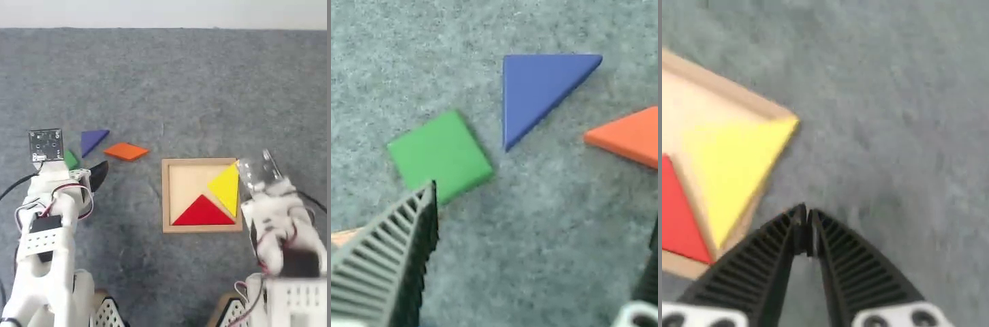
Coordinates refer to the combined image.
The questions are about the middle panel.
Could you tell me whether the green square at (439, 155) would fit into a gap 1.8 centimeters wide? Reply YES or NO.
NO.
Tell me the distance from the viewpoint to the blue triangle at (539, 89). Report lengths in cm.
Around 16.7 centimeters.
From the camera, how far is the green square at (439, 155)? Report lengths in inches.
Around 6.2 inches.
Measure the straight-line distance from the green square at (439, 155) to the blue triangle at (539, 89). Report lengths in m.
Around 0.052 meters.
